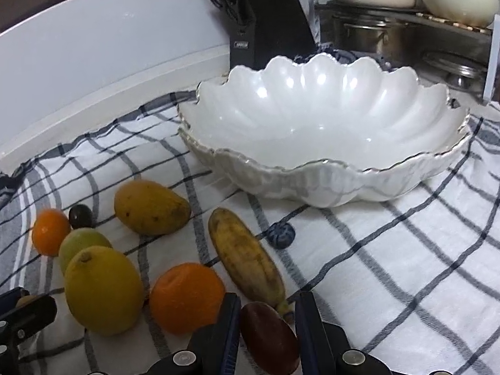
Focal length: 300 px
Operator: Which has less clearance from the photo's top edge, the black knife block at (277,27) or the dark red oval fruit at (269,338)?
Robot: the black knife block
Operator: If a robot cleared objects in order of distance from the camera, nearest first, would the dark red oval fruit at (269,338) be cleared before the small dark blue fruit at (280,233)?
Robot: yes
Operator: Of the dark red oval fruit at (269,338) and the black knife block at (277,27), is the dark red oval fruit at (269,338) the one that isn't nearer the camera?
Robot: no
